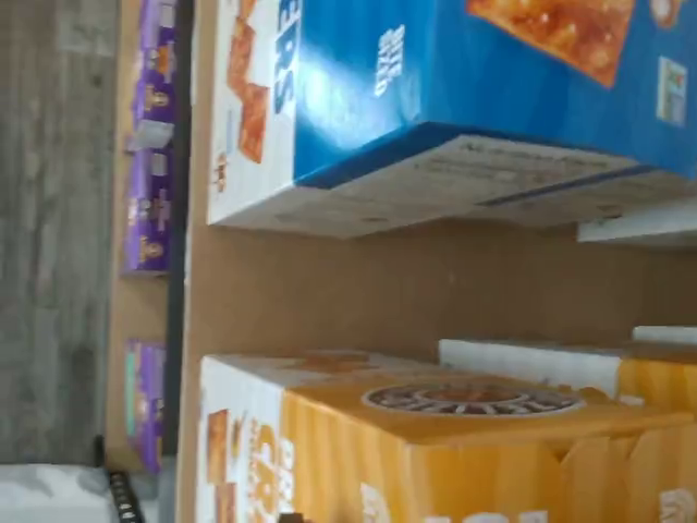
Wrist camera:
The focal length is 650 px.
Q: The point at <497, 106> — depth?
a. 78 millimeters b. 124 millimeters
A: b
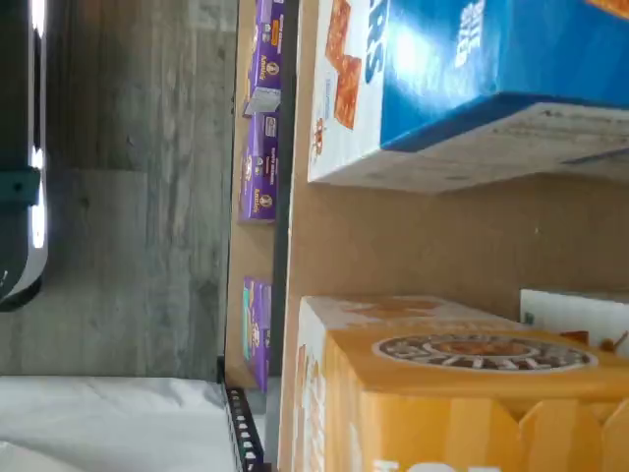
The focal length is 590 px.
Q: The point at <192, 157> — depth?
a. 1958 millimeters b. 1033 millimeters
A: b
